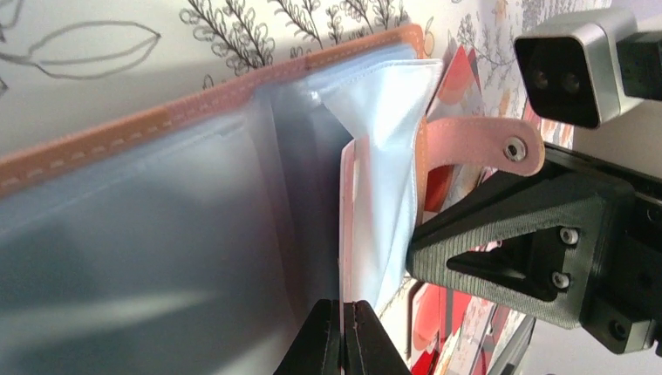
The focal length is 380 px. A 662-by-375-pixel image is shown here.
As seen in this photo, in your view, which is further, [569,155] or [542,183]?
[569,155]

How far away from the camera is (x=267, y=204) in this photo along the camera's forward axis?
9.7 centimetres

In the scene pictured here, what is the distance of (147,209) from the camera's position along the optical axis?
73 millimetres

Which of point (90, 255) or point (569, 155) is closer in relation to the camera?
point (90, 255)

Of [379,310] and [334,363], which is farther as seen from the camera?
[379,310]

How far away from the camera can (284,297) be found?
11.0 centimetres

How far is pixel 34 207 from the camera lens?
0.194 ft

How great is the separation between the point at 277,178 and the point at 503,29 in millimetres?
187

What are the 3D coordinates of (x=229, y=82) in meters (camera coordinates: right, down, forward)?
(-0.022, -0.023, 0.083)

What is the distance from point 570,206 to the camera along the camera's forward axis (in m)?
0.14

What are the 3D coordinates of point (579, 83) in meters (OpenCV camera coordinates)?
(0.098, -0.041, 0.146)

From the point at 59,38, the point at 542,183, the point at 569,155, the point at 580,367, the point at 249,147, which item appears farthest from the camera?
the point at 580,367

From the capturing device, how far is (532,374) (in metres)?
0.75

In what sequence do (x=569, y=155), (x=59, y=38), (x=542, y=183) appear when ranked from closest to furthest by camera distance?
(x=59, y=38) < (x=542, y=183) < (x=569, y=155)

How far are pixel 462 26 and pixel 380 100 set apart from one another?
3.52 inches

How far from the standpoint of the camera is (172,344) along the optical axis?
0.08 metres

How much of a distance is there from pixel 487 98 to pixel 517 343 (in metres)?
0.54

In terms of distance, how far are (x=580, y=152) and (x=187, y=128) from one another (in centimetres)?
18.6

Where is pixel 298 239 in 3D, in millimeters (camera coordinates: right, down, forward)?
(-9, 15, 109)

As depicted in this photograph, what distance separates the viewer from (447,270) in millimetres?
157

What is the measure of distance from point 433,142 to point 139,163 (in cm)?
11.7

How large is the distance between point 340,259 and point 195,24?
0.228 feet

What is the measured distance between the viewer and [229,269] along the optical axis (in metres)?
0.09
